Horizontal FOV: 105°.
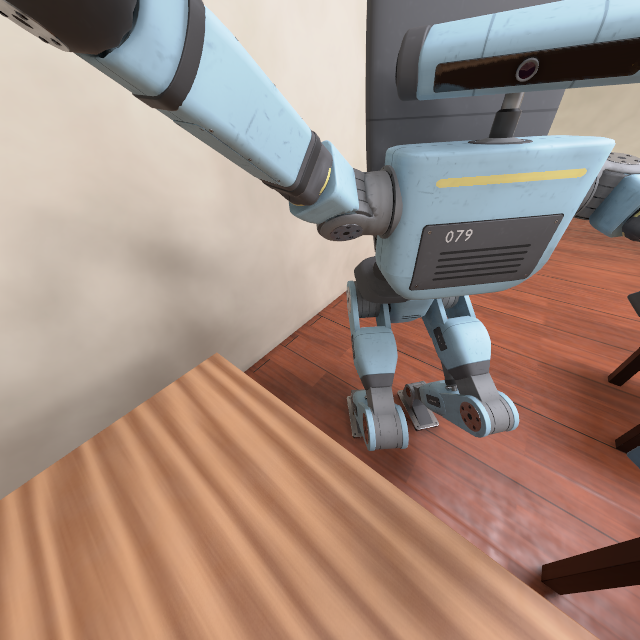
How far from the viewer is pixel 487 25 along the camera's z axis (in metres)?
0.339

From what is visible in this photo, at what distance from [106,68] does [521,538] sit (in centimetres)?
151.2

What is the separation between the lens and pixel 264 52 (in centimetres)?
96.3

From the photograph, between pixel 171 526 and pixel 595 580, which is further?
pixel 595 580

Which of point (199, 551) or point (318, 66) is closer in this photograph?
point (199, 551)

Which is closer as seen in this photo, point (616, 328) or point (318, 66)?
point (318, 66)

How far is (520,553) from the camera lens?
86.0 centimetres

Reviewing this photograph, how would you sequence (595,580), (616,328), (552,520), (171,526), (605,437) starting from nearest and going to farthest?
(171,526) < (595,580) < (552,520) < (605,437) < (616,328)

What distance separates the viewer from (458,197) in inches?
17.31

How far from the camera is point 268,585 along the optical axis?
0.937 feet

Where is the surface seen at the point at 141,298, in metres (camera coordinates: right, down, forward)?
(-0.682, -0.082, 0.937)

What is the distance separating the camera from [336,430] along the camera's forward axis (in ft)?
4.038

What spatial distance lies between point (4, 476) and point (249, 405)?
40.50 inches

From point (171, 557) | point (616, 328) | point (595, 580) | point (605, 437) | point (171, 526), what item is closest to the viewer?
point (171, 557)

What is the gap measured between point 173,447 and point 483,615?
459 mm

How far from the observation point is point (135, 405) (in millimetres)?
1072

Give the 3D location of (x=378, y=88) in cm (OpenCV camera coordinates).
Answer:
(11.4, -45.2, 48.0)

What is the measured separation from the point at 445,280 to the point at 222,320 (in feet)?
3.518

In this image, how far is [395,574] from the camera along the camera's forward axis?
0.945 feet

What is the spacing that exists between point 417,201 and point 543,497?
4.225ft

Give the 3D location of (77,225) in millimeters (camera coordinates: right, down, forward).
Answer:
(-722, -281, 731)

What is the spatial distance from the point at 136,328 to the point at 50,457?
539 mm

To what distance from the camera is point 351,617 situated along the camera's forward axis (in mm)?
264
